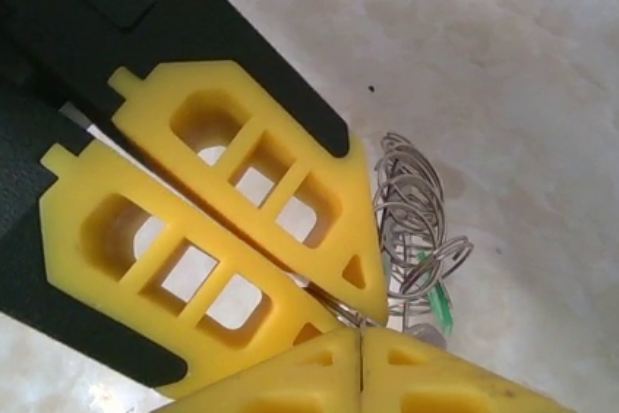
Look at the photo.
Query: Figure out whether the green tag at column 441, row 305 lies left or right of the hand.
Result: Right.
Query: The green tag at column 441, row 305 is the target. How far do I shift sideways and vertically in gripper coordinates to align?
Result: Right: 3.7 cm, down: 11.2 cm.
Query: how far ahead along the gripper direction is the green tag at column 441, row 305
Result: 13.8 cm.
